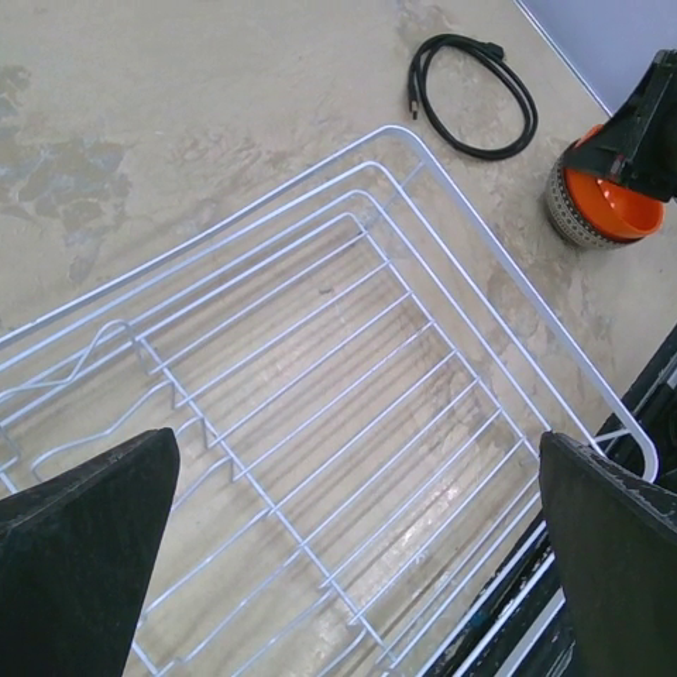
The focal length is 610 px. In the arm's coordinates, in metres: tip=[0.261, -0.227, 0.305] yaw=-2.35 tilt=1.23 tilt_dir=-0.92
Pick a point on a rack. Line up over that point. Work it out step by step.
Rack: at (339, 339)
Going straight down, the gripper lands at: (202, 523)
Gap right in the picture ≈ 0.089 m
Gap up in the picture ≈ 0.144 m
Picture right, in the arm's axes = (cos(yaw), sin(yaw)) = (cos(-2.35), sin(-2.35)) = (-0.703, -0.711)
Picture up, in the arm's axes = (-sin(yaw), cos(yaw)) = (0.711, -0.703)
Move = gap right × picture right + gap up × picture up = 0.089 × (-0.703, -0.711) + 0.144 × (0.711, -0.703) = (0.040, -0.165) m
New position = tip + move = (0.261, -0.227) + (0.040, -0.165) = (0.301, -0.392) m
Distance to move = √(0.040² + (-0.165)²) = 0.170 m
Lined up before moving (within 0.02 m)? 0.170 ≥ 0.02, so no
